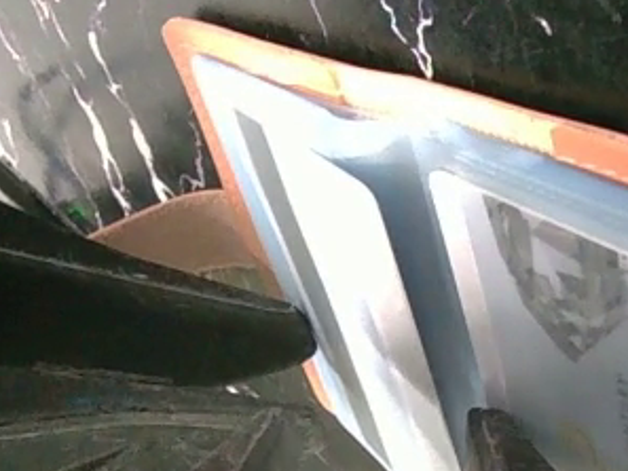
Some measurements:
what is distance of point column 407, row 393 to the camera
(A) 6.4 inches (B) 10.2 inches
A

How far away from the viewer does point column 335, row 364 sit?
(A) 7.6 inches (B) 15.9 inches
A

Estimate how far from the lens point column 495, row 186 is.
(A) 8.5 inches (B) 1.2 inches (C) 2.3 inches (D) 4.5 inches
D

Order point column 356, row 343 and point column 582, row 13 by distance to the camera: which is closest?
(A) point column 582, row 13 (B) point column 356, row 343
A

What's the 3D distance point column 582, row 13 to point column 223, row 353?
(A) 4.6 inches (B) 10.0 inches
A

What's the depth of point column 204, row 214 in this frame?
(A) 28.9 inches (B) 8.4 inches (C) 15.6 inches
B

